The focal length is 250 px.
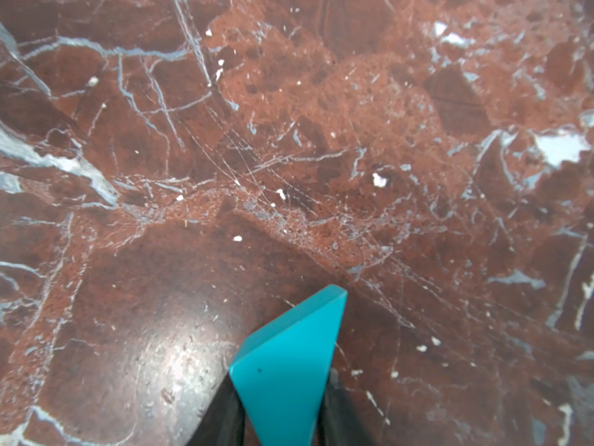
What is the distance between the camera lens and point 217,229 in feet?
0.348

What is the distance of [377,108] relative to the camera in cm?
11.6

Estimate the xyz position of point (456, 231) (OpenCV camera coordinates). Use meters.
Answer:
(0.066, 0.003, 0.111)

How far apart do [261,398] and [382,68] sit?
13.1 centimetres

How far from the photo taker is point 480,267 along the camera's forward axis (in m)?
0.109

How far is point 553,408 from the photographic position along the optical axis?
10.4 cm

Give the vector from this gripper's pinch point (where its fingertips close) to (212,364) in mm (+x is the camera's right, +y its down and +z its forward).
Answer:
(-26, 2, 6)

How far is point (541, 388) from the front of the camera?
0.105 m

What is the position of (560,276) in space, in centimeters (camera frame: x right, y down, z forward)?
(10.6, 2.0, 11.0)

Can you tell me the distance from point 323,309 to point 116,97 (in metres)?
0.126

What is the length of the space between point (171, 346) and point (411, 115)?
0.453 feet

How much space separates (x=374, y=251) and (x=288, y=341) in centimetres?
5.4

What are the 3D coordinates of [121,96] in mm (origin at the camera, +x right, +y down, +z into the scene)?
(-82, -55, 111)

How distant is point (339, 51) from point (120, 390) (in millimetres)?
166

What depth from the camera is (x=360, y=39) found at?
0.391ft

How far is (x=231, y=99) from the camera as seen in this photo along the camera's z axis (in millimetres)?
113

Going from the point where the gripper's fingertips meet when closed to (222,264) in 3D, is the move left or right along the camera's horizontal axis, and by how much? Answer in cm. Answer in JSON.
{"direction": "left", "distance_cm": 2.3}

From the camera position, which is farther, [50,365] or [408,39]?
[408,39]

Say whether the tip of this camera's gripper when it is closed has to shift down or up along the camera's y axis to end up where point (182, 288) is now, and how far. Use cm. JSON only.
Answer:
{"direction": "up", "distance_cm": 2.5}

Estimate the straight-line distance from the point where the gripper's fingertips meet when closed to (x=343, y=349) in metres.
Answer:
0.029

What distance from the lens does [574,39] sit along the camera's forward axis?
0.404ft

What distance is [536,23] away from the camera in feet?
0.405

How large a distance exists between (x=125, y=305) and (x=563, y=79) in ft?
0.690
